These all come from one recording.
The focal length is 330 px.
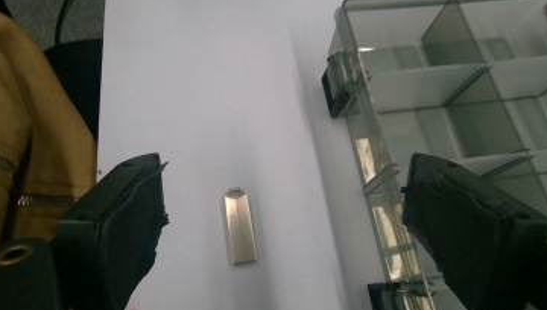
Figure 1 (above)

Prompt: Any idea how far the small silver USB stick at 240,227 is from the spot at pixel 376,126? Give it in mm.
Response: approx. 81 millimeters

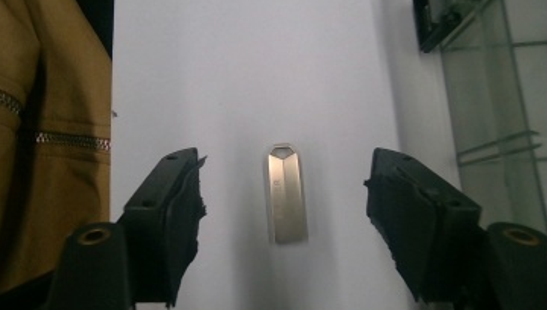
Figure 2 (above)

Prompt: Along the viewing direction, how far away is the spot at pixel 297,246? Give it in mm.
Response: approx. 132 millimeters

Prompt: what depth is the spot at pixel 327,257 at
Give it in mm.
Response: approx. 131 millimeters

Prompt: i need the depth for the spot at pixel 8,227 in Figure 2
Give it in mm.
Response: approx. 164 millimeters

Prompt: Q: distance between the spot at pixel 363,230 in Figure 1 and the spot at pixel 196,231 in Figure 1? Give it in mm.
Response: approx. 87 millimeters

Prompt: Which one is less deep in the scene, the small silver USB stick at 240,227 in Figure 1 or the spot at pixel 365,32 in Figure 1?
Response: the small silver USB stick at 240,227 in Figure 1

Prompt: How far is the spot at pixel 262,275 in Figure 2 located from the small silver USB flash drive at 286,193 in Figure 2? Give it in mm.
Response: approx. 34 millimeters

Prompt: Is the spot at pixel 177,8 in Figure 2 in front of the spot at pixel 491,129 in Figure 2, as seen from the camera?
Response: no

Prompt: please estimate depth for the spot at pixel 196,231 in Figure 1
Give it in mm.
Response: approx. 168 millimeters

